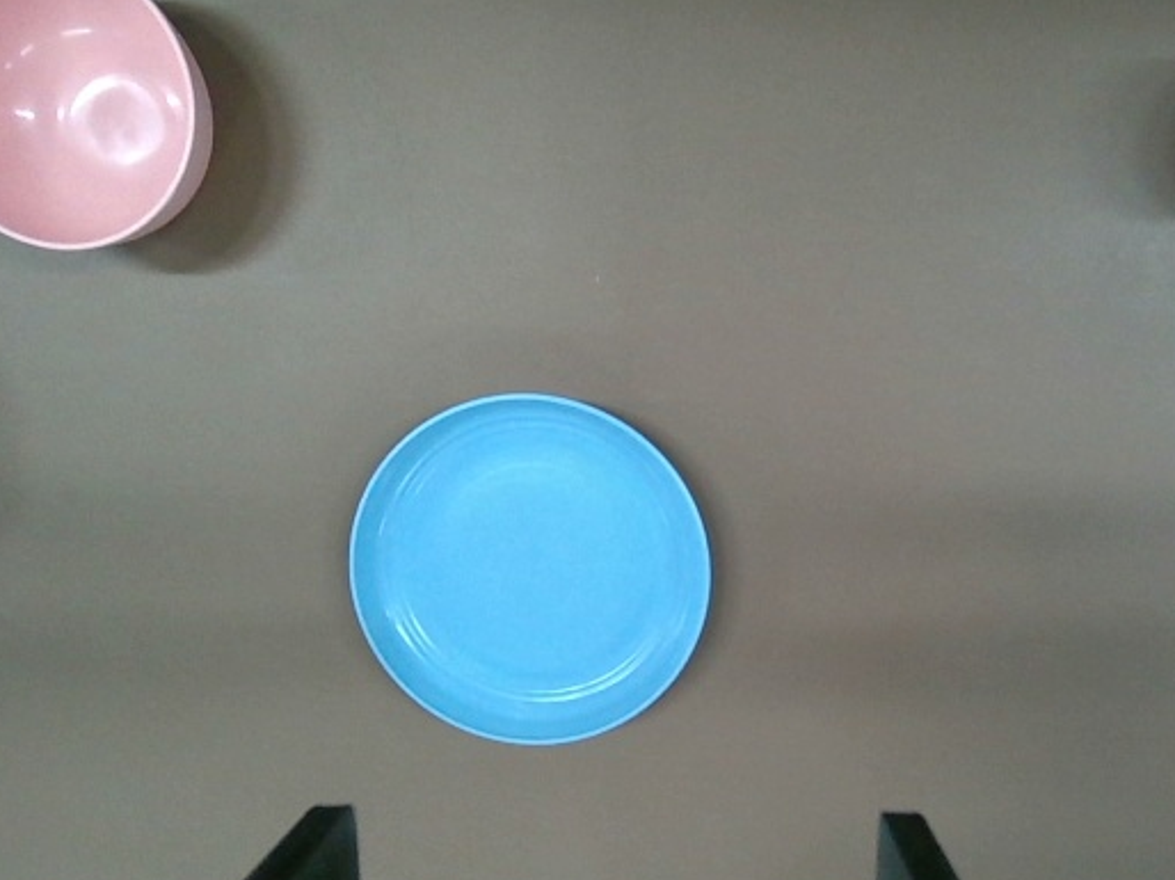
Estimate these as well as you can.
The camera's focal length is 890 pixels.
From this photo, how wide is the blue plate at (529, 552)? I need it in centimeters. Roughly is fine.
20 centimetres
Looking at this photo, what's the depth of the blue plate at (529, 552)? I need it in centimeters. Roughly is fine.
51 centimetres
